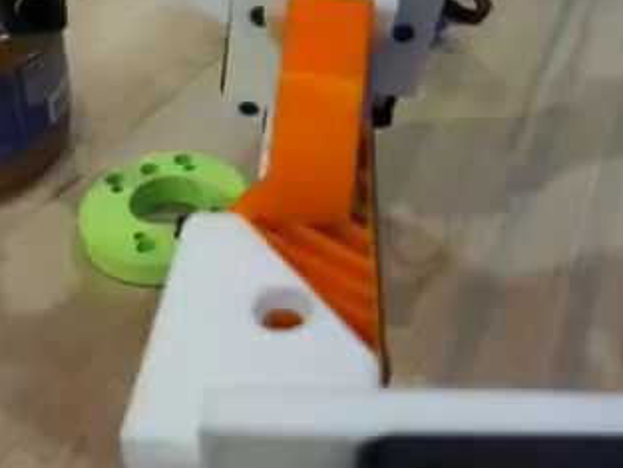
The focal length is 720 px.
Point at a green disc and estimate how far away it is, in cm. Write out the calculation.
Location: (168, 186)
Edge pixels: (98, 267), (197, 153)
Apparent span = sqrt((197 - 98)^2 + (267 - 153)^2) = 151 px
True span: about 8.5 cm
Distance from the camera = focal length * true span / apparent span = 720 * 8.5 / 151 = 40.5 cm
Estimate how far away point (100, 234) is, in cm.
36.7
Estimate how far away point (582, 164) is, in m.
0.471
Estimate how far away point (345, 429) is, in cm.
10.2
